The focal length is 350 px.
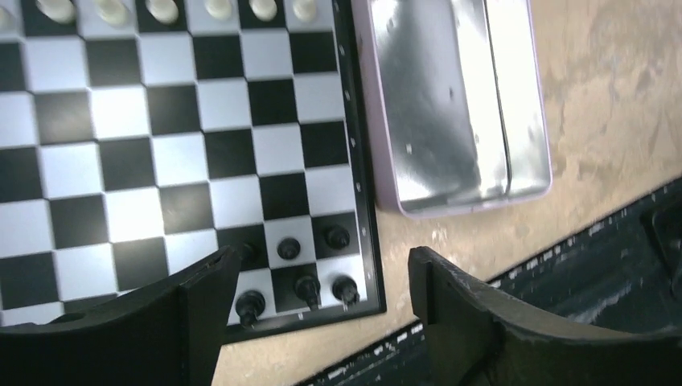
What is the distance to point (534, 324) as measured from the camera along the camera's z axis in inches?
2.77

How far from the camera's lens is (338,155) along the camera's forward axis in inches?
9.56

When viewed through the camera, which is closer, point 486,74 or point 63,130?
point 63,130

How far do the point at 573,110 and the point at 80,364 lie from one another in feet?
1.172

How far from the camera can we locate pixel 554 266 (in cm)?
29.1

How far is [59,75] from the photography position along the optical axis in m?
0.209

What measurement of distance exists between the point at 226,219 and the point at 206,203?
17 millimetres

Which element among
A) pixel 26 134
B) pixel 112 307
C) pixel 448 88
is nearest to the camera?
pixel 112 307

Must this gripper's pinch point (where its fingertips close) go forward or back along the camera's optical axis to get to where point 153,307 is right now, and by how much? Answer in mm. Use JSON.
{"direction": "back", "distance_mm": 65}

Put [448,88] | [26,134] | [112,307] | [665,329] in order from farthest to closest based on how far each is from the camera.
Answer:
[665,329]
[448,88]
[26,134]
[112,307]

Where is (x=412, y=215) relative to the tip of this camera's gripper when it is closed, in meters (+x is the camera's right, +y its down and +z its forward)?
(0.049, -0.013, 0.068)

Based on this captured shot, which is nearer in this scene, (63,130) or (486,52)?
(63,130)

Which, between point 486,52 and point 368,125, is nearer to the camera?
point 368,125

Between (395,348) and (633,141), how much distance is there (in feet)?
0.926

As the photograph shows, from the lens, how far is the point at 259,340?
0.248 meters

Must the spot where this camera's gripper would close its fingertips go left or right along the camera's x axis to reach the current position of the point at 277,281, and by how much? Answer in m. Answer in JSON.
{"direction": "left", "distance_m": 0.039}

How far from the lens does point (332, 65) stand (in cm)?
24.2

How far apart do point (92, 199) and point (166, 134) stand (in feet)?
0.194

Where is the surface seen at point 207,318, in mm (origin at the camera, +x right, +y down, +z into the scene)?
(-47, 41, 116)

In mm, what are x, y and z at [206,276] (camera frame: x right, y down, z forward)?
(-46, 26, 115)

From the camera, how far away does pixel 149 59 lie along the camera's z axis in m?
0.219

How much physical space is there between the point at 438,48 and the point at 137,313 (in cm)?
27.0

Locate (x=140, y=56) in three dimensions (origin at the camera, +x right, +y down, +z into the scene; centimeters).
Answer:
(-13.1, -8.9, 21.8)

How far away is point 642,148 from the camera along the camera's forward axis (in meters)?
0.312

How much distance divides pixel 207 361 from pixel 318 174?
0.474ft

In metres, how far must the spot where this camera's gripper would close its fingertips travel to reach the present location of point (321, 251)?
0.094

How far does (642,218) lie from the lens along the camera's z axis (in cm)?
30.8
